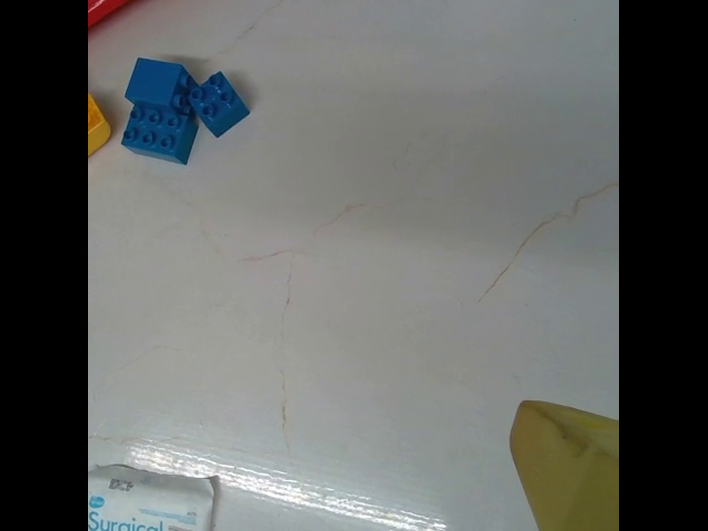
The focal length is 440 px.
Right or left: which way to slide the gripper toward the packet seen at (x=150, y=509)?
Left.

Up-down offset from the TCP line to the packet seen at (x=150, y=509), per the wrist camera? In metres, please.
0.21 metres down.

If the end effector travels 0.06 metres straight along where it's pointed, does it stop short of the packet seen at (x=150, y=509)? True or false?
True.

